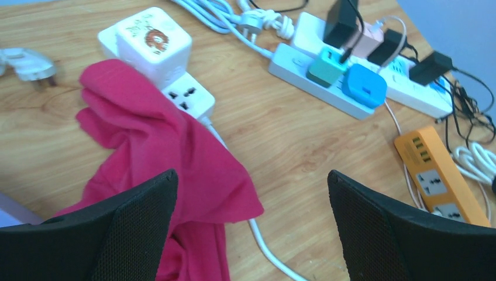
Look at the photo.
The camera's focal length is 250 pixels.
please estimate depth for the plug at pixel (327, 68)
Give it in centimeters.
33.9 centimeters
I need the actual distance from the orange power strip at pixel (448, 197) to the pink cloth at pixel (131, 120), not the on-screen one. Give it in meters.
0.405 meters
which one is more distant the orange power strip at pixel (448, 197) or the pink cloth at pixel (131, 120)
The orange power strip
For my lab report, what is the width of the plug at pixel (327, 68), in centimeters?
4.0 centimeters
